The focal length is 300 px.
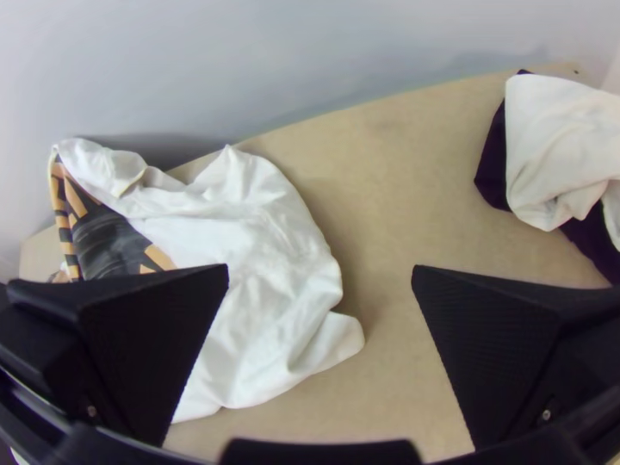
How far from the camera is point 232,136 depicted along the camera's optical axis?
15.26 inches

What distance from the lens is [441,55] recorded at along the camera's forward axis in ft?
1.008

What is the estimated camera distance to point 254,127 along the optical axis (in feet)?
1.246

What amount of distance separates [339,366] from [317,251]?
99 mm

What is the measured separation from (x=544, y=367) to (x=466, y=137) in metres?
0.268

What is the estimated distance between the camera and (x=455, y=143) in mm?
256

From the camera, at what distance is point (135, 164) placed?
0.312 m

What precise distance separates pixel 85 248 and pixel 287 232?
271mm

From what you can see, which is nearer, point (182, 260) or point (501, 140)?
point (501, 140)

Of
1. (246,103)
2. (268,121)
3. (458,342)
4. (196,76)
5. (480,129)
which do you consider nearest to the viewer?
(458,342)

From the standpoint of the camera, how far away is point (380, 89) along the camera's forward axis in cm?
35.2

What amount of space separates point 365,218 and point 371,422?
182mm

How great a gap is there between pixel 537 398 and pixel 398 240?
8.28 inches

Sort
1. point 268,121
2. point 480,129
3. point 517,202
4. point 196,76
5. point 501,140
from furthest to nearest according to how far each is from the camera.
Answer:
point 268,121 > point 196,76 > point 480,129 > point 501,140 > point 517,202

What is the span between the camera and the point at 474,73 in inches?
13.16

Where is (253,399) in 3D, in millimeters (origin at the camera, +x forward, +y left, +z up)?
(183, 40, -120)

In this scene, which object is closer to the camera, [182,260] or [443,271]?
[443,271]

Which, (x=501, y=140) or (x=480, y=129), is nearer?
(x=501, y=140)

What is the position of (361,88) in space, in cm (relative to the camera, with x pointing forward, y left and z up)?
(34.7, -6.6, 18.6)

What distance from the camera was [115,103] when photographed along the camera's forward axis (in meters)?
0.288

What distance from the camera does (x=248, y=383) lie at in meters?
0.186

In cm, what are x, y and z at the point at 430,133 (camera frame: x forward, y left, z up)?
(26.7, -12.1, 9.7)

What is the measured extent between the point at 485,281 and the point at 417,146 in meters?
0.228
